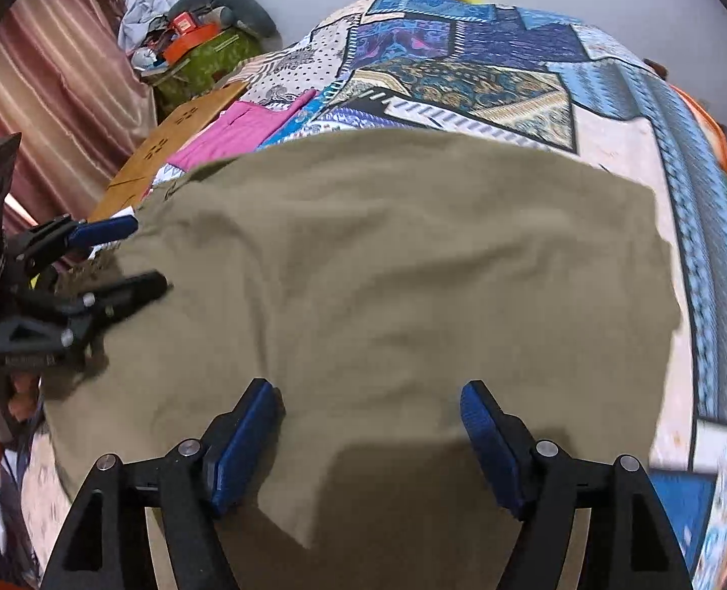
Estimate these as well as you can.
<question>How far does point x=451, y=91 lie from the point of view of this shot?</question>
<answer>225 mm.</answer>
<question>Is point x=536, y=422 out past 230 mm from the camera? Answer yes or no.</question>
<answer>No.</answer>
<question>is point x=375, y=371 further away than 50 mm from cam
Answer yes or no.</question>
<answer>Yes.</answer>
<question>Which of point x=294, y=492 or point x=555, y=461 is the shorter distance from the camera?</question>
<answer>Point x=555, y=461.</answer>
